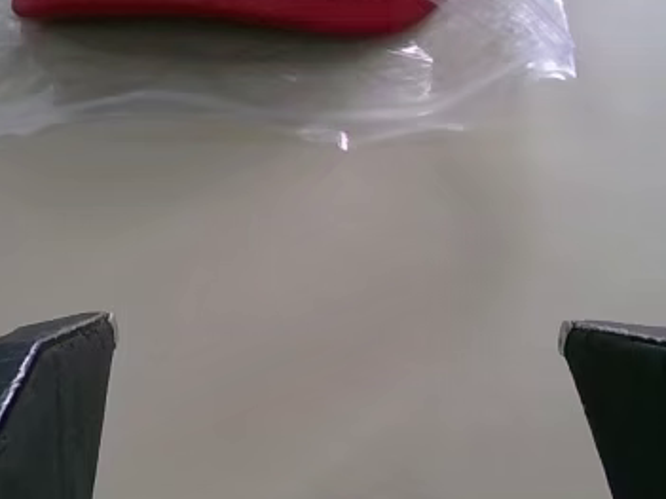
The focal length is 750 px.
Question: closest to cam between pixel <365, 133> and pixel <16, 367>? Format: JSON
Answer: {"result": "pixel <16, 367>"}

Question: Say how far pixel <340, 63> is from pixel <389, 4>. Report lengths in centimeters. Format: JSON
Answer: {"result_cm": 2.4}

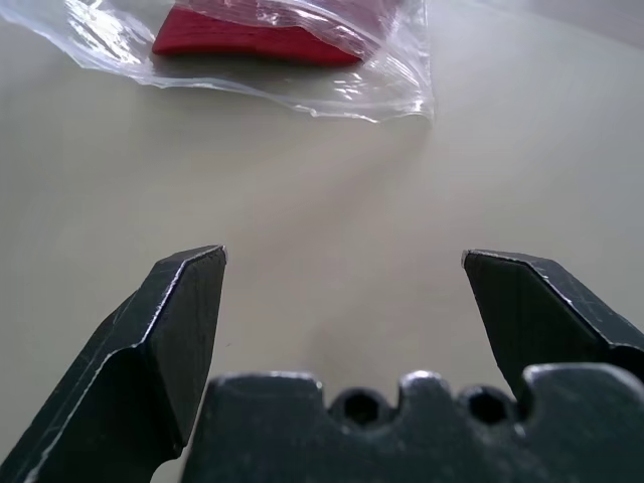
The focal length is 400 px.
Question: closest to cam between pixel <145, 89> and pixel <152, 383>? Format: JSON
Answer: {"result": "pixel <152, 383>"}

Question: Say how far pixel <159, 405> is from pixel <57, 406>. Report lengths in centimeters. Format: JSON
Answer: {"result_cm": 1.4}

